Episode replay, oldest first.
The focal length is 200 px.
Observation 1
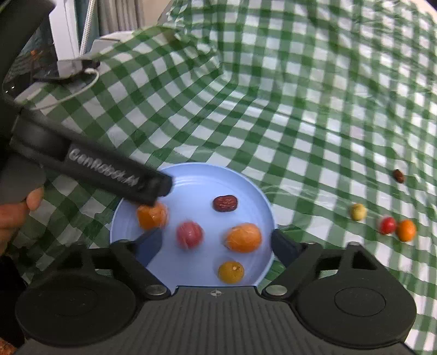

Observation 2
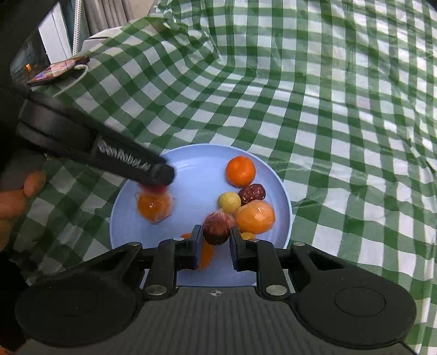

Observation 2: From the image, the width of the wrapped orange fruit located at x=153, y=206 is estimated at 4.0cm.
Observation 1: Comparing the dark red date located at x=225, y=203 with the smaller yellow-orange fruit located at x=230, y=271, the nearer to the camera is the smaller yellow-orange fruit.
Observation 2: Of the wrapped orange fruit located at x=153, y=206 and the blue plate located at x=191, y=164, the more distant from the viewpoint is the blue plate.
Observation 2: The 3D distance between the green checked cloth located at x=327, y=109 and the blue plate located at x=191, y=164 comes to 28.6cm.
